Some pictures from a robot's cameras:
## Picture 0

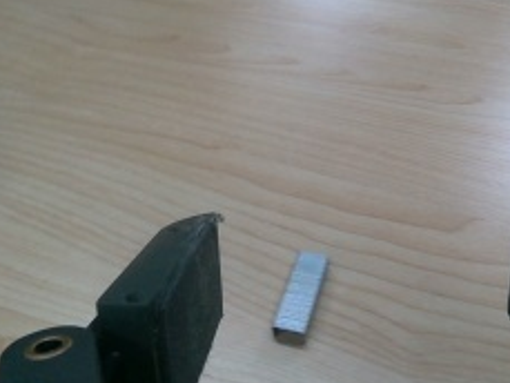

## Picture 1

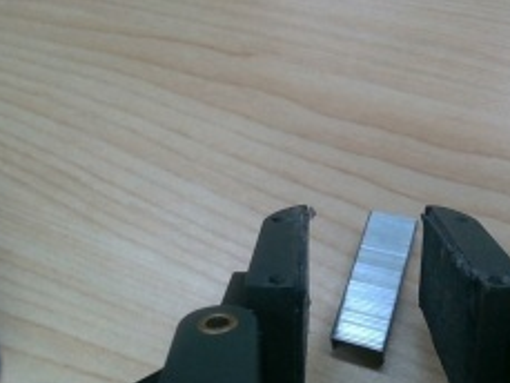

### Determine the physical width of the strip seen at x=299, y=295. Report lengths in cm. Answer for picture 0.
Around 1.4 cm across.

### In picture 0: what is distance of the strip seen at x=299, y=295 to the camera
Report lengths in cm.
18.4 cm.

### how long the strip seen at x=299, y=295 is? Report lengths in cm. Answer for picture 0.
It comes to about 3.8 cm.

